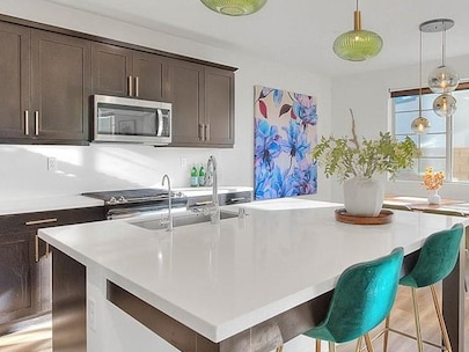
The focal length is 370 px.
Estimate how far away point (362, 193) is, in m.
2.066
